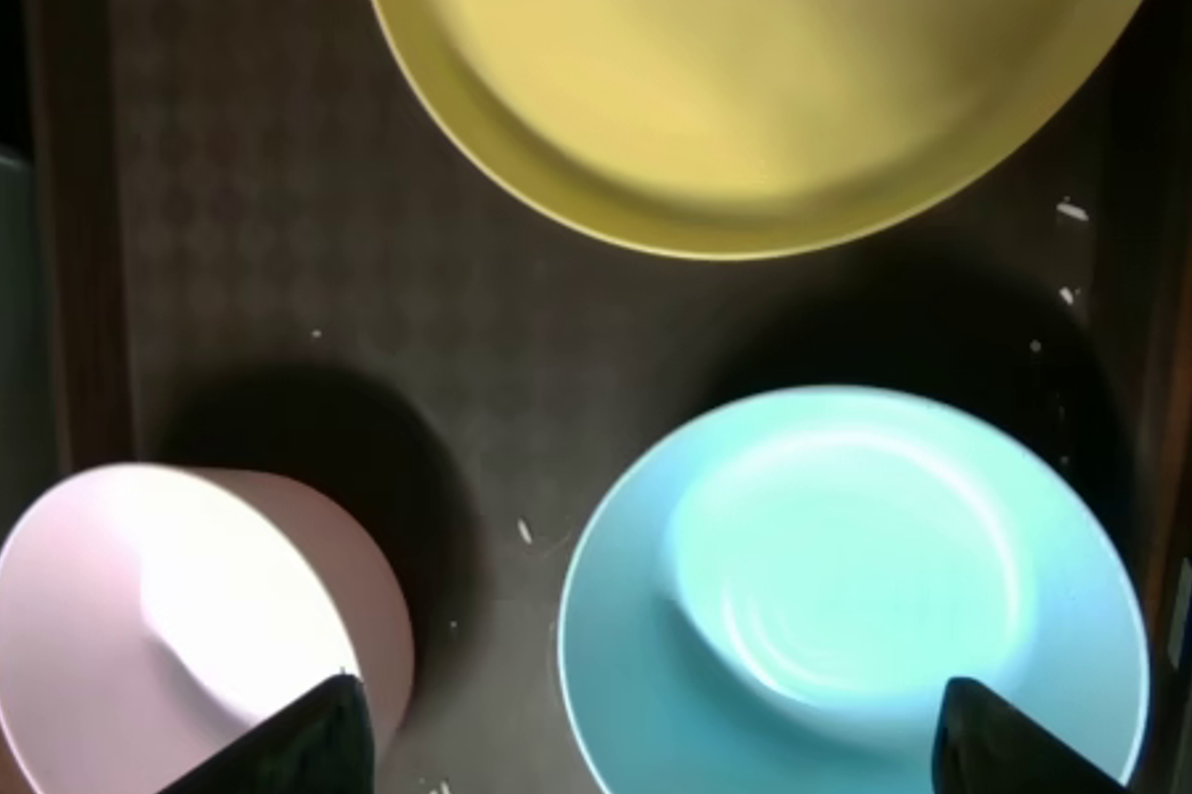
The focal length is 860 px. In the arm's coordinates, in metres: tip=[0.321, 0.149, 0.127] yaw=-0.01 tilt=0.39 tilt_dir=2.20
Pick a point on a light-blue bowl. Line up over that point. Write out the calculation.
Light-blue bowl: at (842, 556)
Spot straight below the gripper: (766, 515)
Offset right in the picture ~ 0.019 m
Offset up in the picture ~ -0.010 m
Picture right, in the arm's axes = (cos(yaw), sin(yaw)) = (cos(-0.01), sin(-0.01)) = (1.000, -0.010)
Picture up, in the arm's axes = (-sin(yaw), cos(yaw)) = (0.010, 1.000)
Move = offset right * picture right + offset up * picture up = 0.019 * (1.000, -0.010) + (-0.010) * (0.010, 1.000) = (0.019, -0.010) m
Goal = tip + move = (0.321, 0.149) + (0.019, -0.010) = (0.340, 0.139) m
Distance to move = sqrt(0.019**2 + (-0.010)**2) = 0.021 m
Already lined up (within 0.02 m)? 0.021 >= 0.02, so no
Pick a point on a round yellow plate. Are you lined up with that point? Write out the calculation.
Round yellow plate: at (731, 110)
Spot straight below the gripper: (766, 515)
Offset right in the picture ~ -0.011 m
Offset up in the picture ~ 0.100 m
Picture right, in the arm's axes = (cos(yaw), sin(yaw)) = (cos(-0.01), sin(-0.01)) = (1.000, -0.010)
Picture up, in the arm's axes = (-sin(yaw), cos(yaw)) = (0.010, 1.000)
Move = offset right * picture right + offset up * picture up = -0.011 * (1.000, -0.010) + 0.100 * (0.010, 1.000) = (-0.010, 0.100) m
Goal = tip + move = (0.321, 0.149) + (-0.010, 0.100) = (0.311, 0.249) m
Distance to move = sqrt((-0.010)**2 + 0.100**2) = 0.100 m
Lined up (within 0.02 m)? 0.100 >= 0.02, so no
